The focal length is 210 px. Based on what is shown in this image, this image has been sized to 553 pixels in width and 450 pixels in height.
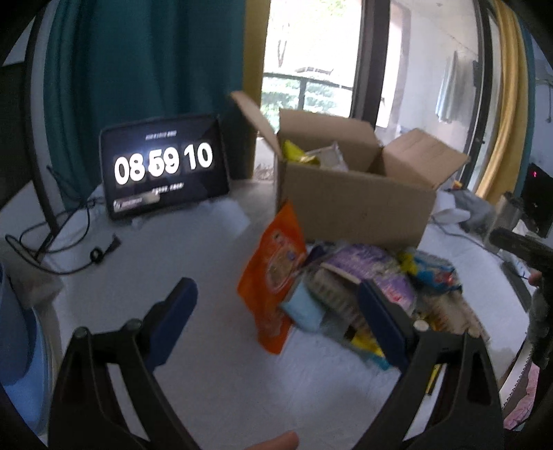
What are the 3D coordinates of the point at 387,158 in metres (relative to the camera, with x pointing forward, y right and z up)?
(0.441, 0.272, 0.158)

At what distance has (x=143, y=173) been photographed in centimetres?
31.8

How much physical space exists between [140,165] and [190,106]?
0.512ft

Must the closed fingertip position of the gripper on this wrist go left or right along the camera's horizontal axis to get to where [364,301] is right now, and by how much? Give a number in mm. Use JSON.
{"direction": "right", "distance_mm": 47}

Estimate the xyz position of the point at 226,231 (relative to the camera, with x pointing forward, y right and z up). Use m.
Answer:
(0.339, -0.079, -0.014)

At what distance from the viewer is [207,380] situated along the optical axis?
0.15 m

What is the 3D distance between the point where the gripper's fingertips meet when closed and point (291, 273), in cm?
10.2

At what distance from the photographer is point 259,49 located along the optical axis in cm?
31.0

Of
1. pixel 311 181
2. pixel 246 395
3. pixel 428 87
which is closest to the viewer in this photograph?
pixel 246 395

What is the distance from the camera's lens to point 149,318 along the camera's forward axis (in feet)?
0.23

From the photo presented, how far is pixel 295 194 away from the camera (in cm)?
27.1

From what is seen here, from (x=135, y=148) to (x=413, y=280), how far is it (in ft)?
1.62

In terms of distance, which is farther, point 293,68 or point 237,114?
point 293,68

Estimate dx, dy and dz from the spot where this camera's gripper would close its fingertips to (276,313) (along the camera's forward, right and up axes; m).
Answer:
(0.060, 0.002, -0.052)

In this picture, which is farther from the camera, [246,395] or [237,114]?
[237,114]

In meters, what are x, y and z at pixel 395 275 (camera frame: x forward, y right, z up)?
(0.215, 0.143, -0.062)

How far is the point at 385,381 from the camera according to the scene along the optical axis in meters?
0.16

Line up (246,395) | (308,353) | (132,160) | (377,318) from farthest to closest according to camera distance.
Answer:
(132,160) → (308,353) → (246,395) → (377,318)

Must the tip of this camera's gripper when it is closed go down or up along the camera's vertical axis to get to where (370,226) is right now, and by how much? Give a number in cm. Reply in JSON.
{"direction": "up", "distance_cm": 2.9}

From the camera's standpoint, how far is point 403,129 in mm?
560

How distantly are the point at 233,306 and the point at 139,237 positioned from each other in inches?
7.87

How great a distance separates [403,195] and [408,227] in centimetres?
6.2

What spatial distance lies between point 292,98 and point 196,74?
1753mm

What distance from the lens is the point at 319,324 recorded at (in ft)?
0.69

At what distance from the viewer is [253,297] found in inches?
6.50

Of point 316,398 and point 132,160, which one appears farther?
point 132,160

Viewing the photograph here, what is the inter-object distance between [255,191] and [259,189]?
1.3 centimetres
